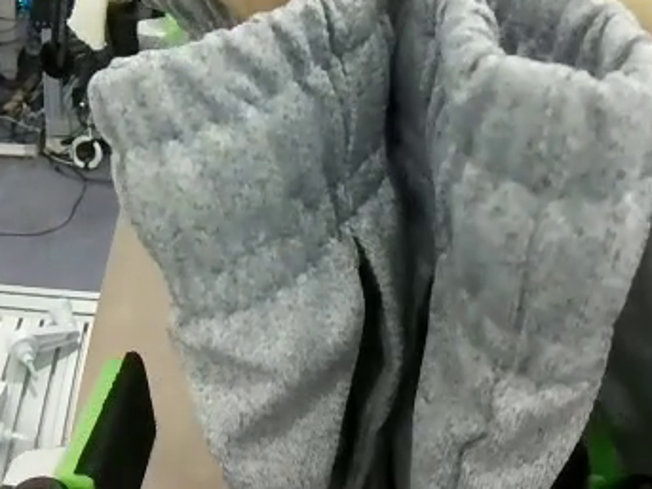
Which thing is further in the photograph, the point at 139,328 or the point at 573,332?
the point at 139,328

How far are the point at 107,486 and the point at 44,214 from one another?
219.6 centimetres

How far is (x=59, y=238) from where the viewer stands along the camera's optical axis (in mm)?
2027

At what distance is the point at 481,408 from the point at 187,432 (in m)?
0.532

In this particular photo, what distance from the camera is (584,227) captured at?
70mm

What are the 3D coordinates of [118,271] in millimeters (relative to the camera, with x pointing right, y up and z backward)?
(-227, -32, -735)

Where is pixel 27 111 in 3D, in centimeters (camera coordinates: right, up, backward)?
(-117.6, 50.1, -249.7)

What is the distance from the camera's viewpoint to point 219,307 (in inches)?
3.72

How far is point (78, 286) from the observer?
6.175ft

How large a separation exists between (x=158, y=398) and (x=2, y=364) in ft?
0.915

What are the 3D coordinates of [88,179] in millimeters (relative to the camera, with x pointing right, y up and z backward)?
(-825, 213, -2289)

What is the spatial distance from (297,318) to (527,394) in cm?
3.3

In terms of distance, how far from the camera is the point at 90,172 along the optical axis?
233.0 centimetres

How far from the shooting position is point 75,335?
809 mm

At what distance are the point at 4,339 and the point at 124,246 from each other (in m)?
0.204

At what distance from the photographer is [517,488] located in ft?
0.284

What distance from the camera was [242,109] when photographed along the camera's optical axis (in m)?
0.086

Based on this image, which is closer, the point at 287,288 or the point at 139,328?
the point at 287,288

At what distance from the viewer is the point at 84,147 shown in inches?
86.50

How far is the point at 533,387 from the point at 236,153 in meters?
0.047
